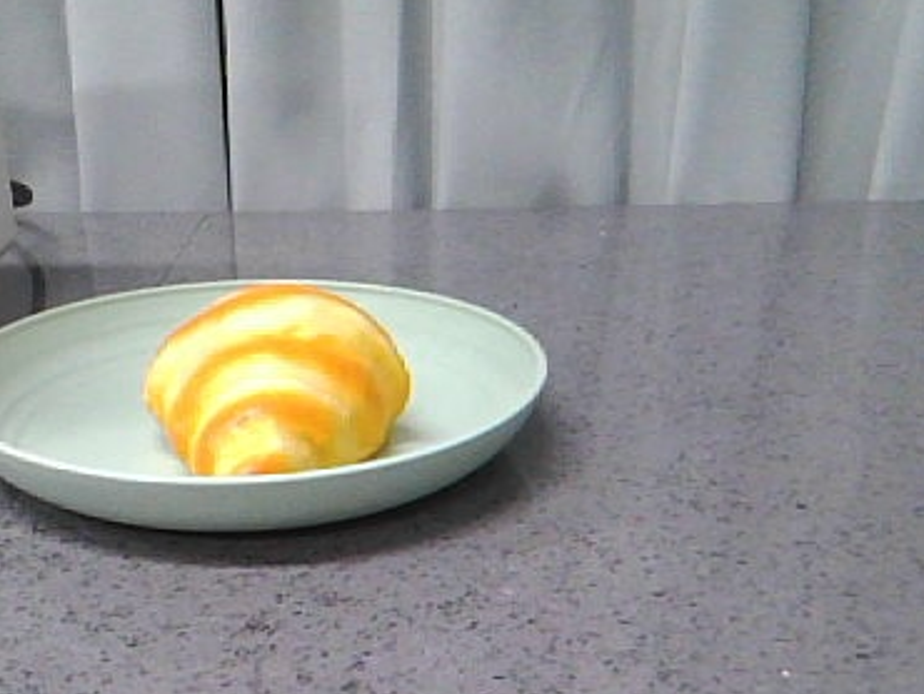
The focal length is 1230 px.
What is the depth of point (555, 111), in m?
0.710
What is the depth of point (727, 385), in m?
0.454
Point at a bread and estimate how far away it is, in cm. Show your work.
Position in the image: (280, 380)
Edges: (148, 378), (408, 378)
Size in pixels = 408 - 148 = 260 px
Real size ≈ 8.1 cm
Depth = focal length × real size / size in pixels = 1230 × 8.1 / 260 = 38.3 cm
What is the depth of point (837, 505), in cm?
36.1
